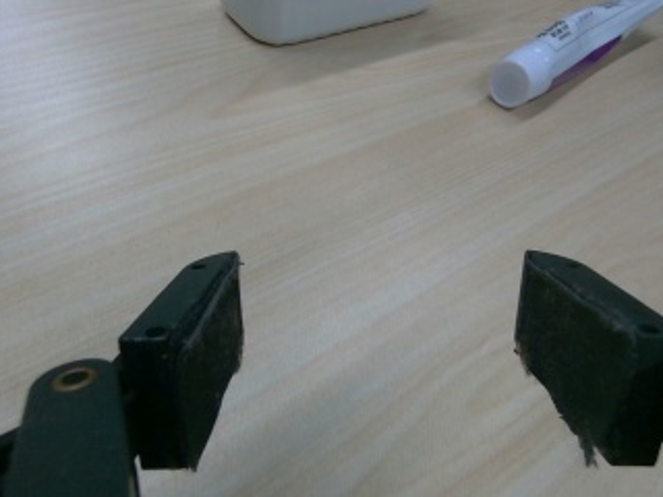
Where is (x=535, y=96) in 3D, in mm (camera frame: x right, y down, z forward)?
(116, -86, 250)

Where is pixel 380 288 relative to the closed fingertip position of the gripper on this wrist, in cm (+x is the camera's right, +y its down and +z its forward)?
(0.6, 0.8, 6.0)

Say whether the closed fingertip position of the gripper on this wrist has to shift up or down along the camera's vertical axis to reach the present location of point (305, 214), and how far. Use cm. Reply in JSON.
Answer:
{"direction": "up", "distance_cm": 2.2}

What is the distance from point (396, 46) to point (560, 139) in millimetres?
118

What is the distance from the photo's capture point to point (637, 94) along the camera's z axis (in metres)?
0.290

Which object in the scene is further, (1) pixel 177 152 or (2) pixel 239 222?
(1) pixel 177 152

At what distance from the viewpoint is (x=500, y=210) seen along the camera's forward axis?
0.682 feet

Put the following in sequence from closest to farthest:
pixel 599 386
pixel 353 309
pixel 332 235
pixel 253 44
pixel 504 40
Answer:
pixel 599 386
pixel 353 309
pixel 332 235
pixel 253 44
pixel 504 40

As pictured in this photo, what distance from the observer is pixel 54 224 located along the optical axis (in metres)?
0.174

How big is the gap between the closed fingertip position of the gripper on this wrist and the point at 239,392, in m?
0.065

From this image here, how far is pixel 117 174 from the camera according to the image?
19.3cm

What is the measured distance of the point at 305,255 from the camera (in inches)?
7.04

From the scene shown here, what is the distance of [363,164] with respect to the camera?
0.216m

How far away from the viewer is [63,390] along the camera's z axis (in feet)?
0.208

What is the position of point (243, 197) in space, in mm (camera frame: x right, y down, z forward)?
(-37, -22, 194)

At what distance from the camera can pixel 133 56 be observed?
24.7 centimetres

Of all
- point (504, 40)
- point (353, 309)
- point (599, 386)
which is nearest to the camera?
point (599, 386)

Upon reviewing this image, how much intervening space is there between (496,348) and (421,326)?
2.9 cm

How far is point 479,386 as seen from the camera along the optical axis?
154mm

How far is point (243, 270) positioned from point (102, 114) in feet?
0.369

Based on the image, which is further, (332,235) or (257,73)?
(257,73)

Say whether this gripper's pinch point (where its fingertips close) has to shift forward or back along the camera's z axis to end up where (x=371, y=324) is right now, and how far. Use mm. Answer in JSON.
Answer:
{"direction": "forward", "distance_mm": 51}

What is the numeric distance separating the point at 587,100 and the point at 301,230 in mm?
213

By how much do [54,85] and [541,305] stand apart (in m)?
0.242

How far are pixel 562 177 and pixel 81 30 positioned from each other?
0.908 feet

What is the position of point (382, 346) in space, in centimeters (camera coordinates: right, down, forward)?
(1.8, 3.5, 15.9)

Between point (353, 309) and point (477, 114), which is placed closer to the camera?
point (353, 309)
